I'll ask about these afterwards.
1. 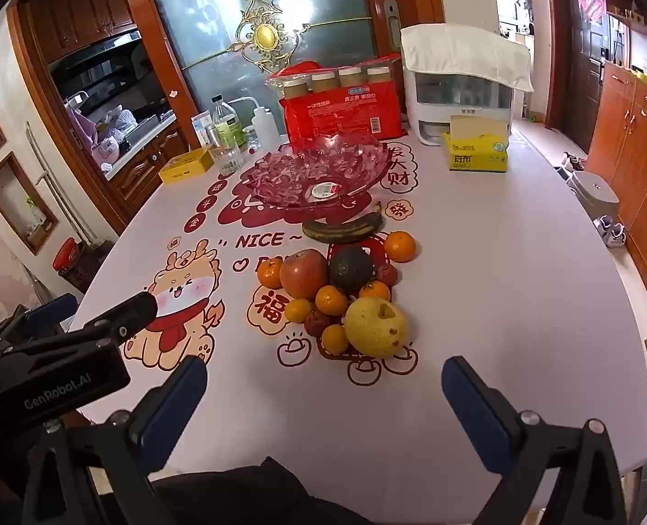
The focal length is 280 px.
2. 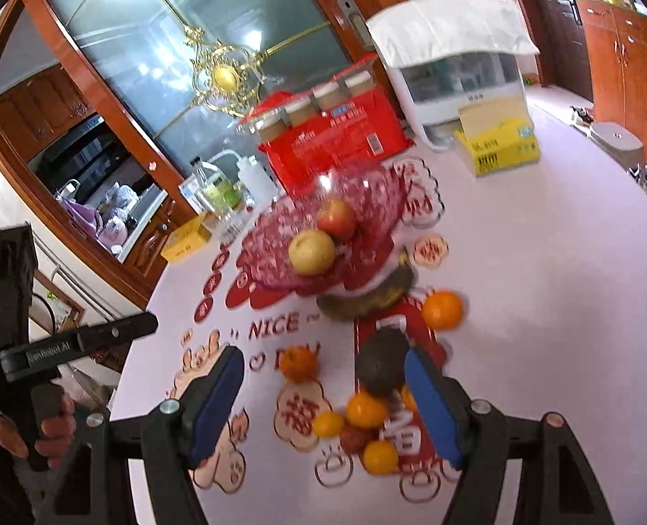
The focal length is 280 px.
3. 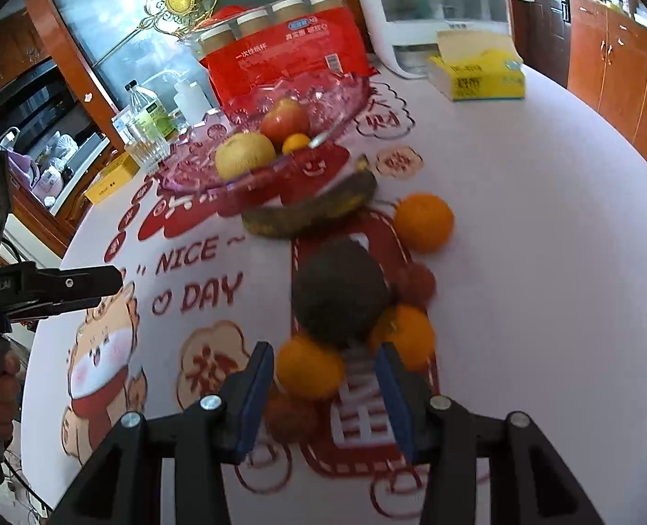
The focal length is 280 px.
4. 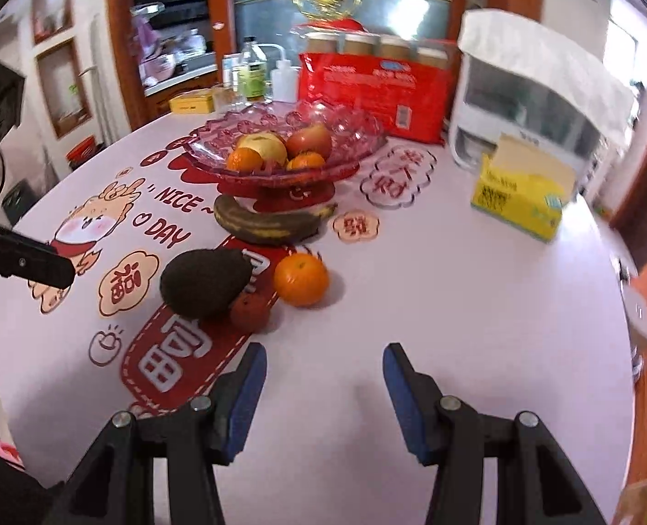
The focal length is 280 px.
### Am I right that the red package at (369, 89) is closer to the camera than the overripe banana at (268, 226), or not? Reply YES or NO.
NO

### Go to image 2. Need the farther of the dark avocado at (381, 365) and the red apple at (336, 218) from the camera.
the red apple

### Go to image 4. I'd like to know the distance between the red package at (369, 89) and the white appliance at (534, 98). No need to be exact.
I get 28 cm.

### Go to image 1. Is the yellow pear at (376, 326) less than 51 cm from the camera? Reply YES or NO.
YES

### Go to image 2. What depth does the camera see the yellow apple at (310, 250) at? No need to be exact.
I'd say 38 cm.

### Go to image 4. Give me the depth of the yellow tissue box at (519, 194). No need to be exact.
29 cm, roughly.

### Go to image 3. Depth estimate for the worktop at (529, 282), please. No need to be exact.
The camera is 16 cm from the worktop at (529, 282).

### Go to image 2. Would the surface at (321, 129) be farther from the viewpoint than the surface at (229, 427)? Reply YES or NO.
YES

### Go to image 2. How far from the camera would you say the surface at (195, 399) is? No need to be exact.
Maybe 8 cm.

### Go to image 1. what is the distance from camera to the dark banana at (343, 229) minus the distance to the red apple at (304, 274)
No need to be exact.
About 7 cm further away.

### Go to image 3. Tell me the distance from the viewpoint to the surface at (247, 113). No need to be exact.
38 cm or so.

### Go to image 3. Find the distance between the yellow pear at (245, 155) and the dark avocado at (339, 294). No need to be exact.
Roughly 19 cm.

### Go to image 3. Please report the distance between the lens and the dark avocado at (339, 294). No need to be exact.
I'd estimate 15 cm.

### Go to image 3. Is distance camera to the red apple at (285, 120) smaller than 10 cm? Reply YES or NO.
NO

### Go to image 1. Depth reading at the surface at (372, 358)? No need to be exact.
Its depth is about 31 cm.

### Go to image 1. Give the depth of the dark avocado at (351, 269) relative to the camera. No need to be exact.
The depth is 34 cm.

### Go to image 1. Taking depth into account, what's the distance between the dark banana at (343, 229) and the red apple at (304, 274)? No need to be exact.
~11 cm

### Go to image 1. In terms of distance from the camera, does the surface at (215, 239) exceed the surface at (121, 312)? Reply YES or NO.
YES

